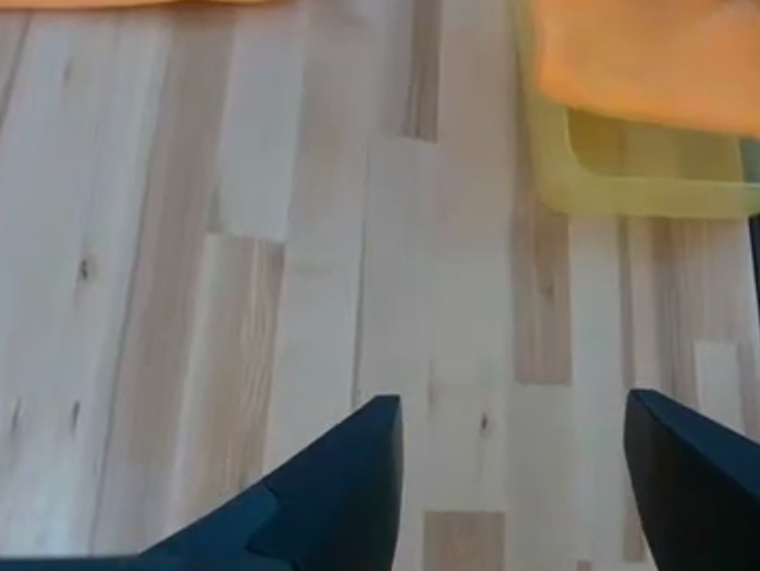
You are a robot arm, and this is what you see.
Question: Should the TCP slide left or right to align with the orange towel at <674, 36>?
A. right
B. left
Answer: A.

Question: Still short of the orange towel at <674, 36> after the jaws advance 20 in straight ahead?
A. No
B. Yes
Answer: A.

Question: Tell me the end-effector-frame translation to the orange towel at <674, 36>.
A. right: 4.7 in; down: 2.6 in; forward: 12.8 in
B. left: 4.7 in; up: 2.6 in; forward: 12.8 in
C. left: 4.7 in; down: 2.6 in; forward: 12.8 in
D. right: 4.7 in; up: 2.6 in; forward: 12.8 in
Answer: D.

